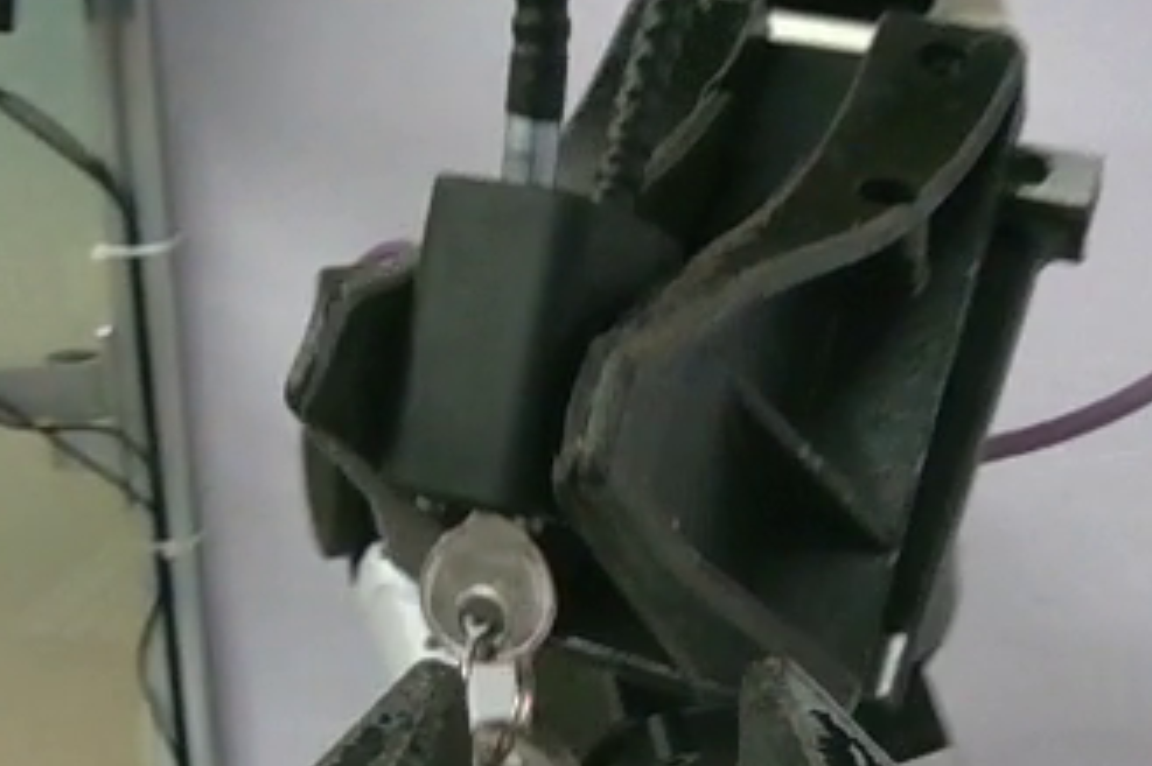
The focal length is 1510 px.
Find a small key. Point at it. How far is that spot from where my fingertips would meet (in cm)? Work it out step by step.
Where the fingertips would meet: pixel (600, 690), depth ≈ 14.9 cm
Small key: pixel (488, 578), depth ≈ 15.1 cm
Forward = object depth - fingertip depth = 15.1 - 14.9 = 0.2 cm
Right of the fingertips ≈ -1.1 cm
Down from the fingertips ≈ -1.1 cm
Straight-line distance = sqrt(forward^2 + right^2 + down^2) = sqrt(0.2^2 + (-1.1)^2 + (-1.1)^2) = 1.6 cm
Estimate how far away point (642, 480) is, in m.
0.140
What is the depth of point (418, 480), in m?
0.140
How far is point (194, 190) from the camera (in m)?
0.767
